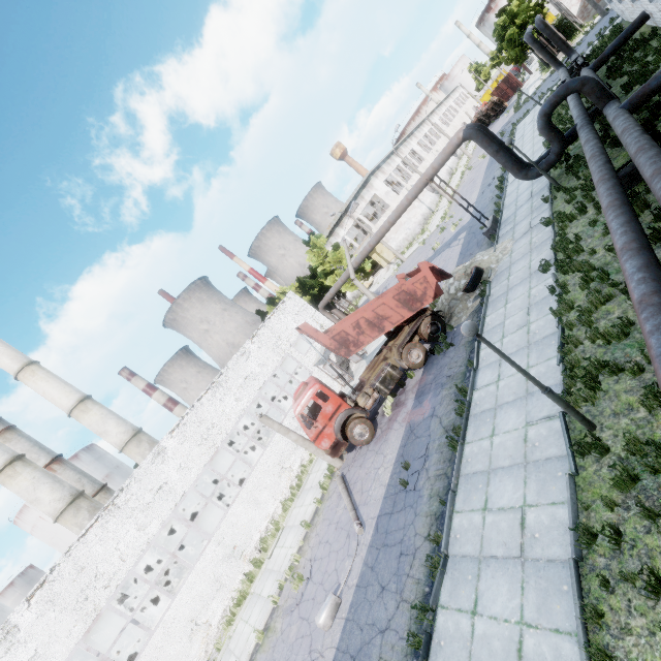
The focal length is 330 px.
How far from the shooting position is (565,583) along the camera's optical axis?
5402 mm

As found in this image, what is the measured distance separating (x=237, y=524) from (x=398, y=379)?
39.4ft

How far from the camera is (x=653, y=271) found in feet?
20.9

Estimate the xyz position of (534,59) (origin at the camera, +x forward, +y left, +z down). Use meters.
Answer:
(64.06, -39.54, -52.55)

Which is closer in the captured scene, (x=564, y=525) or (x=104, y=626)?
(x=564, y=525)

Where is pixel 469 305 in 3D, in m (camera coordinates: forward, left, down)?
(15.55, -6.53, -1.19)

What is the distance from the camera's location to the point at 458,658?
19.8 ft

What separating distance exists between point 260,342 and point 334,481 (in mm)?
11720

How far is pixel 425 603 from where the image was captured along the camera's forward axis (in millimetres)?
7359

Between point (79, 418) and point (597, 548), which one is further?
point (79, 418)

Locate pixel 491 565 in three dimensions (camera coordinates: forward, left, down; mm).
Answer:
(6648, -3231, 4727)

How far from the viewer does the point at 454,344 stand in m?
14.4

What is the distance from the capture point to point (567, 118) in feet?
69.8

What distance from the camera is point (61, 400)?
107 feet

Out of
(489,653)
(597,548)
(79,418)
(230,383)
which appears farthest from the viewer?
(79,418)

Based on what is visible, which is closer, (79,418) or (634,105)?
(634,105)

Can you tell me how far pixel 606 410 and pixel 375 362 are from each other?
1038cm

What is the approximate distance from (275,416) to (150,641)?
1719 centimetres

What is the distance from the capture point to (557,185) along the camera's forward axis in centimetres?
1543

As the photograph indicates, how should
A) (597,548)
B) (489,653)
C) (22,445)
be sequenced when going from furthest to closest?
1. (22,445)
2. (489,653)
3. (597,548)

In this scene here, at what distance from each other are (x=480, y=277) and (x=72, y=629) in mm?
23063

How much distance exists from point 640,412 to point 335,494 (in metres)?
11.8

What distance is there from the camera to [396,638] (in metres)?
7.41
